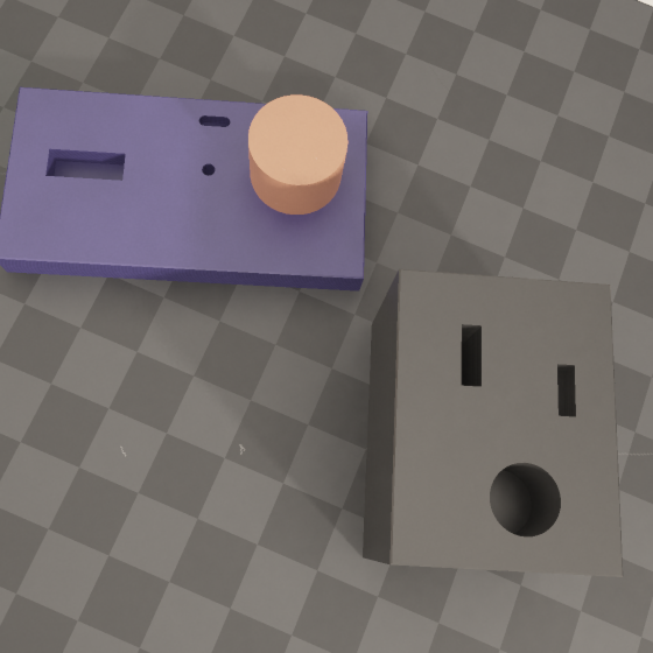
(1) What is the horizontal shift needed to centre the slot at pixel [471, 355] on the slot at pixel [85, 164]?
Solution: approximately 14.6 cm
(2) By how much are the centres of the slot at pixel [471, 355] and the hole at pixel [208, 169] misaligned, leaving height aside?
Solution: approximately 11.1 cm
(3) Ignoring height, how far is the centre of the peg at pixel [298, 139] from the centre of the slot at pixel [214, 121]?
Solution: approximately 3.6 cm
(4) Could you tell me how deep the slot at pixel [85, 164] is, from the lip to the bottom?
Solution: approximately 0.9 cm
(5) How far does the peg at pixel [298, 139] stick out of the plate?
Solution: approximately 2.5 cm
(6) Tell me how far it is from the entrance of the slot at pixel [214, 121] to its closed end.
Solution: approximately 0.5 cm
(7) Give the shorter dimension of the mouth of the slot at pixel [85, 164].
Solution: approximately 1.0 cm
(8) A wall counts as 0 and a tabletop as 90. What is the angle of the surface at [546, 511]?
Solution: approximately 0°
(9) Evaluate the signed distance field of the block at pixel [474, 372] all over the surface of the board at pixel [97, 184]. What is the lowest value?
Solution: approximately 1.3 cm
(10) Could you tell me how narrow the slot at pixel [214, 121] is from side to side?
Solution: approximately 0.4 cm
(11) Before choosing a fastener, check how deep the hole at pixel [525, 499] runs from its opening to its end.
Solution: approximately 2.5 cm
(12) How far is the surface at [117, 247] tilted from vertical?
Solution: approximately 90°
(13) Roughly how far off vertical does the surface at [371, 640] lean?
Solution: approximately 90°
